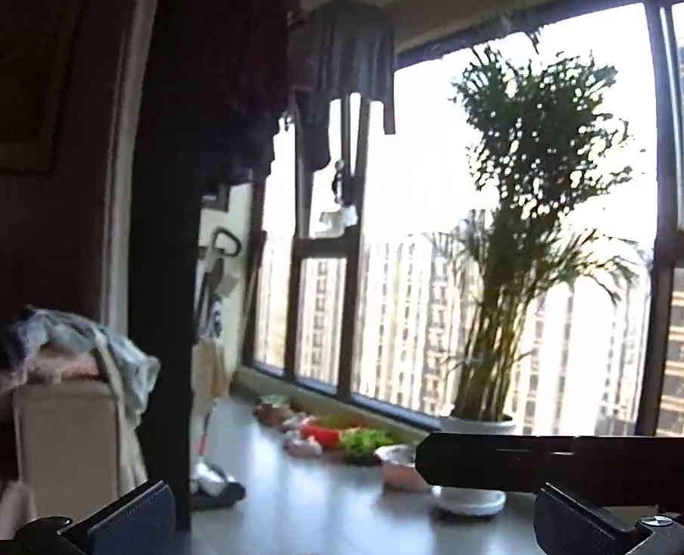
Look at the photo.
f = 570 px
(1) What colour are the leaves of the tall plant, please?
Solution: The leaves are green.
(2) Where along the depth axis is pixel 293,364, counting from the camera (metres)? Reply in plain English.
Solution: 4.13 m, roughly.
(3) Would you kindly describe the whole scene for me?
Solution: A home interior opens onto a bright balcony area where large dark-framed windows look out on tall buildings. A leafy plant stands in a pot near the glass, clothes hang from above, and produce-like items and a basin sit along the floor. On the left, some fabric and plastic-looking items are piled on a beige piece of furniture, and parts of the gripper show along the bottom edge.
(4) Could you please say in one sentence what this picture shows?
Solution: It shows an enclosed balcony with a tall potted plant beside large windows, hanging clothes, and various items along the floor.
(5) For this image, determine the depth of pixel 497,185. Use metres. Reply in plain English.
Solution: It's 2.24 m away.
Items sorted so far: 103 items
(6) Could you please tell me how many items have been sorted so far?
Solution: 103 items so far.
(7) How far off is the point located at 185,191 from whoever took this picture (metres)? Reply in plain English.
Solution: The camera is 1.78 m from the point located at 185,191.
